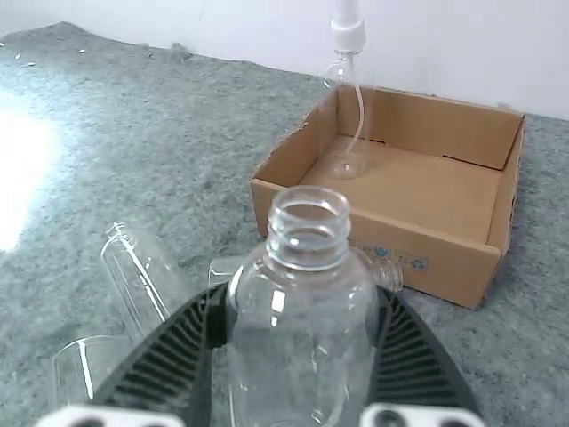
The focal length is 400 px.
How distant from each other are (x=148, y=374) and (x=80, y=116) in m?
0.446

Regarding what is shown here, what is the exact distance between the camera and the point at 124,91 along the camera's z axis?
0.491 m

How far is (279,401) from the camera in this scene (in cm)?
11.9

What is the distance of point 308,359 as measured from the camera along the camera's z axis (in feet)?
0.368

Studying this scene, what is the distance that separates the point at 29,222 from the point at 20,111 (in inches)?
8.25

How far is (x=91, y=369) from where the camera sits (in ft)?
0.783

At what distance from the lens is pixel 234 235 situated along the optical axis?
0.313m

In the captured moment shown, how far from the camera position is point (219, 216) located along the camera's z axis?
32.9cm

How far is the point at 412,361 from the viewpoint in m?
0.091

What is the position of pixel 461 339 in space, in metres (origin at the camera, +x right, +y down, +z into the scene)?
(0.104, 0.077, 0.248)

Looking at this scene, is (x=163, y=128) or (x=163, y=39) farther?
(x=163, y=39)

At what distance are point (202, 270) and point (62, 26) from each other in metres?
0.580

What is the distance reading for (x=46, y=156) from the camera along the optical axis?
40.0 cm

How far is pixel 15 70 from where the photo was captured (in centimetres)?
54.6

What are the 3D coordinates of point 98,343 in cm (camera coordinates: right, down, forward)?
(-12.1, 8.1, 25.0)

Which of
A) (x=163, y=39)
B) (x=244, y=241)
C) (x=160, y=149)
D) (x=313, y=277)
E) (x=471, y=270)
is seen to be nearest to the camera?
(x=313, y=277)

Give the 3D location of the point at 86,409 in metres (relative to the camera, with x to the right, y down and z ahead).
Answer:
(-0.037, 0.035, 0.072)

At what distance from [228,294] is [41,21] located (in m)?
0.758

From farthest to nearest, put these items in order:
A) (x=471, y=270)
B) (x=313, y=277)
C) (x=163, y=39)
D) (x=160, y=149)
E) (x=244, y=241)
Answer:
(x=163, y=39) → (x=160, y=149) → (x=244, y=241) → (x=471, y=270) → (x=313, y=277)

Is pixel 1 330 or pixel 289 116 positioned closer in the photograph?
pixel 1 330

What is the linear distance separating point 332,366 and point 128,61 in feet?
1.830

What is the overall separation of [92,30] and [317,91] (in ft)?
1.317

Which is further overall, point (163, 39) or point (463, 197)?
point (163, 39)
